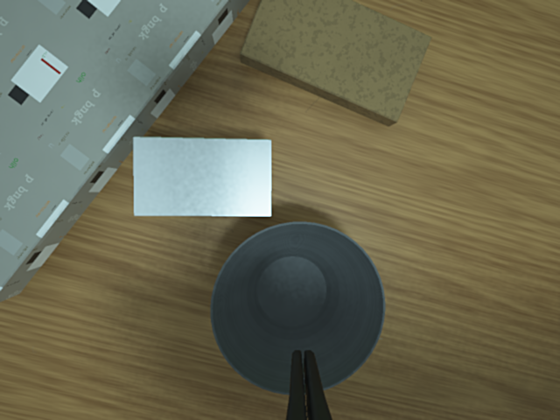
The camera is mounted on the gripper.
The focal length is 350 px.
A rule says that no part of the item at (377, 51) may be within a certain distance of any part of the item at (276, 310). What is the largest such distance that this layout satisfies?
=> 7.7 cm
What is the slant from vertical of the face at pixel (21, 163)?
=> 90 deg
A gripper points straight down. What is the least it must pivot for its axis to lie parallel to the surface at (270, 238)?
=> 32 deg
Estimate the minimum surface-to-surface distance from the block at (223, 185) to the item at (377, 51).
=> 4.3 cm
